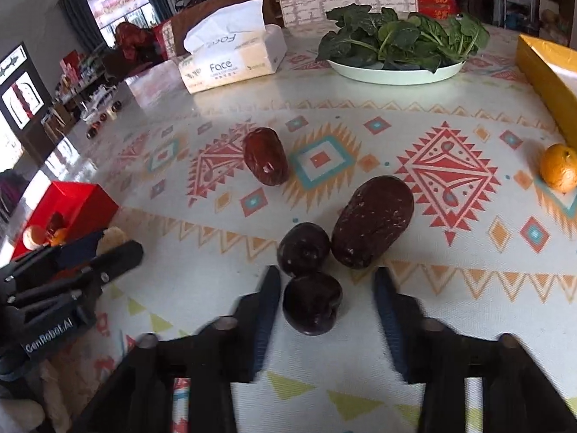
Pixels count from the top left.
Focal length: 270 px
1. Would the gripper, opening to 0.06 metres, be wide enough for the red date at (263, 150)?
yes
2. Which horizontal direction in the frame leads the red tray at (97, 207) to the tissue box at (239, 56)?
right
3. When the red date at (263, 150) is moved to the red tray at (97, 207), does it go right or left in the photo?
left
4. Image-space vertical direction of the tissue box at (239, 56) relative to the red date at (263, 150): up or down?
up
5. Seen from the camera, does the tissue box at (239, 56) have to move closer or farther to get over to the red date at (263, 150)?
closer
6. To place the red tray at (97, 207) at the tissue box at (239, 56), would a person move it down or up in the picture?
up
